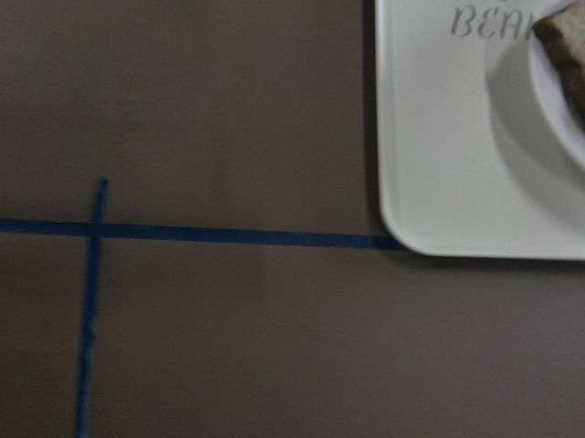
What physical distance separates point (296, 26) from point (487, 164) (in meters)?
0.178

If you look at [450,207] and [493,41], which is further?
[493,41]

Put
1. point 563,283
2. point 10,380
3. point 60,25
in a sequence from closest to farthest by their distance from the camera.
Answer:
point 10,380, point 563,283, point 60,25

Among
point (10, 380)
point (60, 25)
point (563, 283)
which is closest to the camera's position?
point (10, 380)

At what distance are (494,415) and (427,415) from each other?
0.148 feet

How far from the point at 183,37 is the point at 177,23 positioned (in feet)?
0.044

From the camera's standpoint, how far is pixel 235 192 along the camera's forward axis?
30.2 centimetres

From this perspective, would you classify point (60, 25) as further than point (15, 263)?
Yes

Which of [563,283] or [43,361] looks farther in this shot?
[563,283]

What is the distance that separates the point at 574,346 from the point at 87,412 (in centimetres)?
32.7

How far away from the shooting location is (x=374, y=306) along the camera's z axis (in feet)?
0.954

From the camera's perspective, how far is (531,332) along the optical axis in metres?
0.291

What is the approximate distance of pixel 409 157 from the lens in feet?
1.016

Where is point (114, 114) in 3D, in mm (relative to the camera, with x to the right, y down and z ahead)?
(-130, -78, 310)

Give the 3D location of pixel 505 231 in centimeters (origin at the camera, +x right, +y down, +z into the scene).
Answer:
(15.0, 0.7, 30.0)

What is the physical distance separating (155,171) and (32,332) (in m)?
0.134

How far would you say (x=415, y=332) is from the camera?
0.288 metres

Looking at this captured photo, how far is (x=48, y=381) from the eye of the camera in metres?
0.274

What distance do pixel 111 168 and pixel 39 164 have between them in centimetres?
5.0

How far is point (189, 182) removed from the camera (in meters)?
0.302

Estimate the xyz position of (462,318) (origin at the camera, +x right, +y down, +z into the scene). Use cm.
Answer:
(11.6, 6.7, 29.1)

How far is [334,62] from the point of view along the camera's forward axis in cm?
32.4

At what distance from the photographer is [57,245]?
29.1 cm
